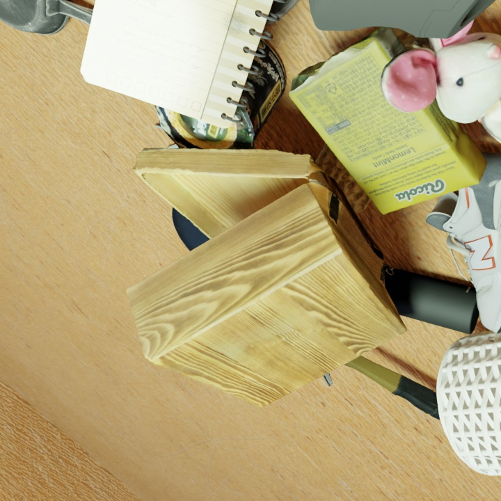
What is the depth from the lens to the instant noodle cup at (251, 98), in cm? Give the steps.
Edge pixels: (165, 133), (281, 61)
Real size across the view ~ 15.9 cm
Size in pixels = sqrt((281 - 165)**2 + (133 - 61)**2) = 137 px
Focal length ~ 640 px
Distance from the camera = focal length * real size / size in pixels = 640 * 15.9 / 137 = 74.3 cm
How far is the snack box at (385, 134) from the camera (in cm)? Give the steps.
Edge pixels: (334, 54), (438, 197)
Real size across the view ~ 17.5 cm
Size in pixels = sqrt((438 - 334)**2 + (197 - 54)**2) = 177 px
Distance from the camera = focal length * real size / size in pixels = 640 * 17.5 / 177 = 63.3 cm
